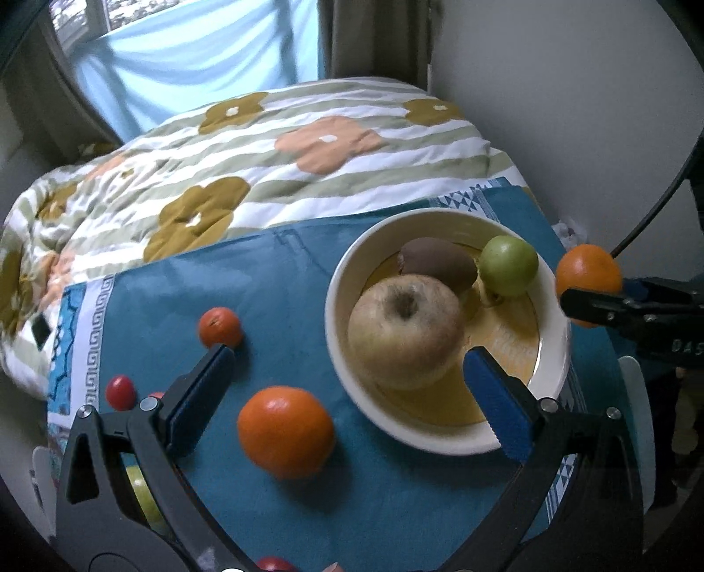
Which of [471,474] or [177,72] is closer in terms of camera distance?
[471,474]

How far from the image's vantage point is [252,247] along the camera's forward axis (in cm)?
25.5

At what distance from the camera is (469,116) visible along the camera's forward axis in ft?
3.028

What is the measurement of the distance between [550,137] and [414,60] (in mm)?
812

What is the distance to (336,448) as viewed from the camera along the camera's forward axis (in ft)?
0.515

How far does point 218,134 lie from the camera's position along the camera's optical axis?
750mm

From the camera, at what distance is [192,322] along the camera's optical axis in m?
0.211

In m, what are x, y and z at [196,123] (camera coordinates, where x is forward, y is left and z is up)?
(0.811, 0.591, 0.562)

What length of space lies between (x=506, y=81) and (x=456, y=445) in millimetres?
1029

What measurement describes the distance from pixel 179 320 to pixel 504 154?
2.545ft

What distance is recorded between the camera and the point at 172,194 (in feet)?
1.984

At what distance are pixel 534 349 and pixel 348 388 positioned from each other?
0.517ft

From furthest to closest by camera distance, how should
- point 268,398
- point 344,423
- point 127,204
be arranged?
point 127,204
point 344,423
point 268,398

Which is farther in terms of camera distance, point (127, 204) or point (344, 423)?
point (127, 204)

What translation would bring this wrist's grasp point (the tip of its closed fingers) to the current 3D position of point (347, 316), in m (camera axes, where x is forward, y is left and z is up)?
(0.063, 0.001, 0.001)

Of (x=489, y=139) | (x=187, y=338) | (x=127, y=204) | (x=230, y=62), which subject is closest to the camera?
(x=187, y=338)

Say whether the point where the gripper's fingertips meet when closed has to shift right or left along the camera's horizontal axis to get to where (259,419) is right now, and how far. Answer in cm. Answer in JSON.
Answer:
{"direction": "left", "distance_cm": 5.0}

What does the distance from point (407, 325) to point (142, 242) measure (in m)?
0.682

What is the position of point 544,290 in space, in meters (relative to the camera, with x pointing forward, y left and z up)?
(0.192, -0.171, -0.019)

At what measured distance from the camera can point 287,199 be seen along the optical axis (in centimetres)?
57.4

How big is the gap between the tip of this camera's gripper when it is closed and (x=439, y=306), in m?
0.053

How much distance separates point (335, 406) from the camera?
0.174 meters

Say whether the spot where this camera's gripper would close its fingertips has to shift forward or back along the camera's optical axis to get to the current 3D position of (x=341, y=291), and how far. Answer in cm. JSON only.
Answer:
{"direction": "forward", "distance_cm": 6.2}

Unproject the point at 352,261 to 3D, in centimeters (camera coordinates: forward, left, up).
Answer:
(20.5, -0.2, 0.6)

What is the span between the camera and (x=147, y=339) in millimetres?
200

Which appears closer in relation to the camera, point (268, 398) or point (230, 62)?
point (268, 398)

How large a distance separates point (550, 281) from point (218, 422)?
0.297 meters
